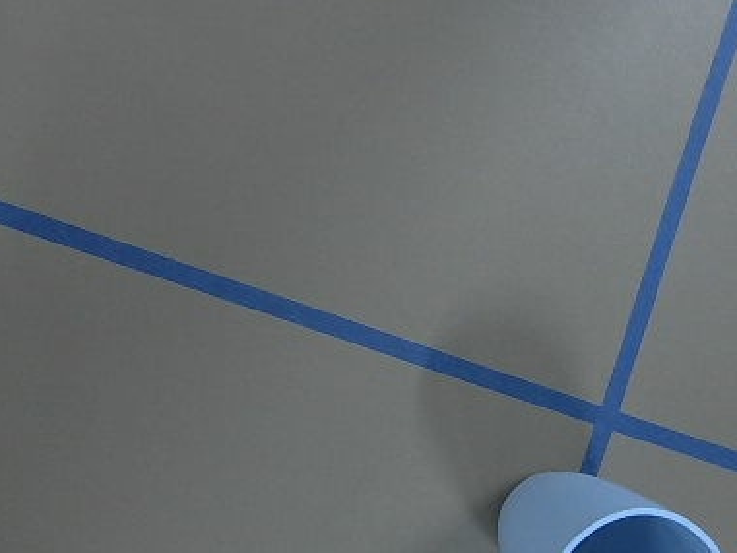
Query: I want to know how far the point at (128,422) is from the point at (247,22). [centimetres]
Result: 19 centimetres.
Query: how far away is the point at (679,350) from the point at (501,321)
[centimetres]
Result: 10 centimetres.
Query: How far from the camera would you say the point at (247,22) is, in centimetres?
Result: 42 centimetres.
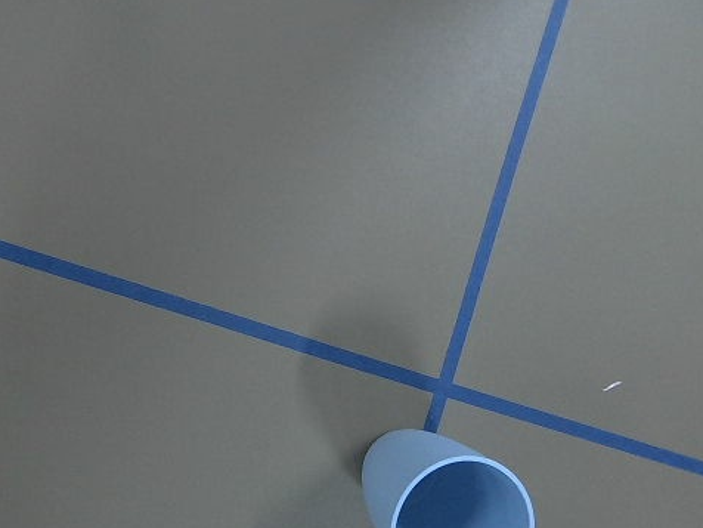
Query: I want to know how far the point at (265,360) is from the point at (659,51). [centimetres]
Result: 35 centimetres.
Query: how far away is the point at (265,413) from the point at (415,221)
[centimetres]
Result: 16 centimetres.
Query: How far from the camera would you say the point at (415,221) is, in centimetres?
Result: 45 centimetres.
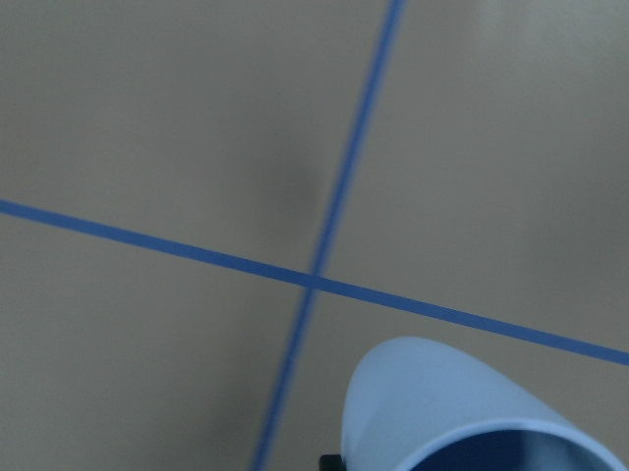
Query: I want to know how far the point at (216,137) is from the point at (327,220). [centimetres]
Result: 10 centimetres.
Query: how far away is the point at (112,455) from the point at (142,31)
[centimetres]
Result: 33 centimetres.
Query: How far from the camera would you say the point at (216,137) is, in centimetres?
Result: 34 centimetres.
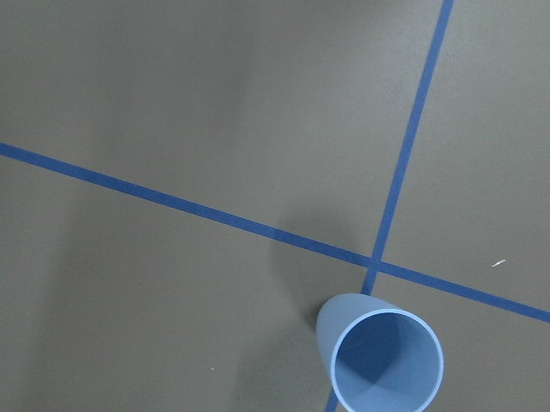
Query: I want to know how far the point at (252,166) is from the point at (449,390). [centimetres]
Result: 28 centimetres.
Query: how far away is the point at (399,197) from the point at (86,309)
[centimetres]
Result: 30 centimetres.
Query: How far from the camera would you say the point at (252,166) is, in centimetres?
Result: 36 centimetres.
